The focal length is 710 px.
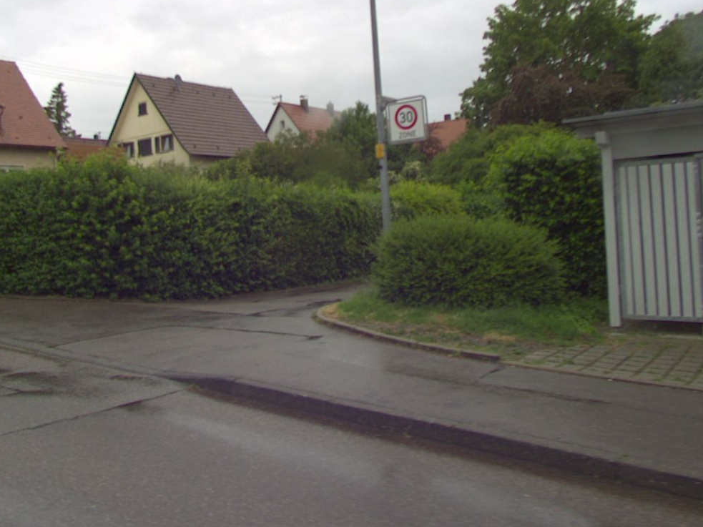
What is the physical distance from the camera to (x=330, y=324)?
58.1 feet

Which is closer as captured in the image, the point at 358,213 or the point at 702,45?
the point at 358,213

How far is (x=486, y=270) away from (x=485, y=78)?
3211 centimetres

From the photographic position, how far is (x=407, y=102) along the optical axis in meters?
10.9

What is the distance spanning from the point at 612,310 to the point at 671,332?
1.20 metres

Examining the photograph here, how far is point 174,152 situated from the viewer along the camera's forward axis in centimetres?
4343

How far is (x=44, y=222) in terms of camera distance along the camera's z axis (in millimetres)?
12085

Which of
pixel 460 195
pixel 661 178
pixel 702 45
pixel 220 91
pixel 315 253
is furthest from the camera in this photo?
pixel 220 91

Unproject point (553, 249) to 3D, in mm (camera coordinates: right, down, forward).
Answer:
(2457, -187, 9182)

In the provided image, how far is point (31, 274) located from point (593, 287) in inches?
359

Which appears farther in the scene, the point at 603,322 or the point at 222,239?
the point at 222,239

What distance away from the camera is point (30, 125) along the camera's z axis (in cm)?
3445

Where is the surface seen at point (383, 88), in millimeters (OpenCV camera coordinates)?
(476, -2597, 10821)

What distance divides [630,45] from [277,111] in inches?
1145

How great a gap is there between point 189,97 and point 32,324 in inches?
1487

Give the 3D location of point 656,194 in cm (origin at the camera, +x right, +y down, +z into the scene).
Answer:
(314, -72, 781)

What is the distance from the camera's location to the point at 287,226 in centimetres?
1610

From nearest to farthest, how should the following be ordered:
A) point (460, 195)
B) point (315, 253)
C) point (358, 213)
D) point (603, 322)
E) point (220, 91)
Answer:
point (603, 322), point (315, 253), point (358, 213), point (460, 195), point (220, 91)

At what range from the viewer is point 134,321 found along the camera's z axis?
42.4ft

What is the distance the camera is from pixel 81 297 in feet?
41.1

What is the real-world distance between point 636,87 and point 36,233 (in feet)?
101

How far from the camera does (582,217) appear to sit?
10.3m

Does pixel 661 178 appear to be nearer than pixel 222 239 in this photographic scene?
Yes
